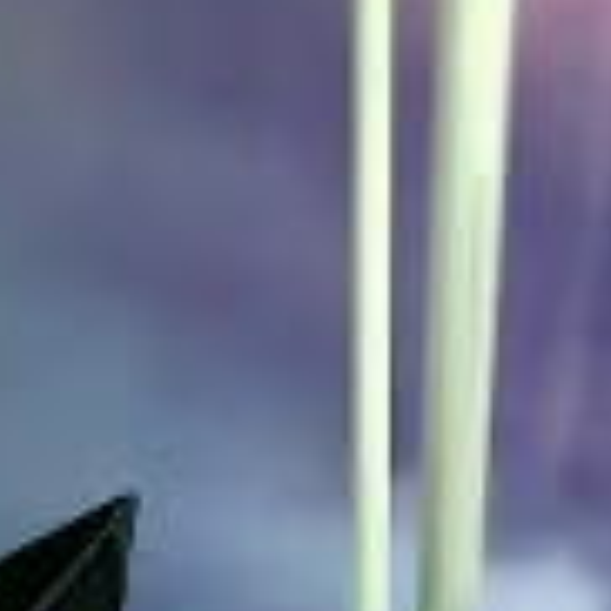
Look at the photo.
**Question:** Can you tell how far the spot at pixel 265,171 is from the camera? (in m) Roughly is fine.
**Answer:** 0.24 meters

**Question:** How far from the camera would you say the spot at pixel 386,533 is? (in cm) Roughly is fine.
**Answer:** 24 centimeters

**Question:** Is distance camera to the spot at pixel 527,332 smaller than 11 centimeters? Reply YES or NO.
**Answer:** NO

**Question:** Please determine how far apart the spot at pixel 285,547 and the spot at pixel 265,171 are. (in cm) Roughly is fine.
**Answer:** 6 centimeters

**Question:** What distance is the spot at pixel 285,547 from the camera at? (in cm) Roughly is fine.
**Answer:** 24 centimeters

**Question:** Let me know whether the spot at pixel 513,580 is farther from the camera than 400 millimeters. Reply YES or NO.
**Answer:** NO

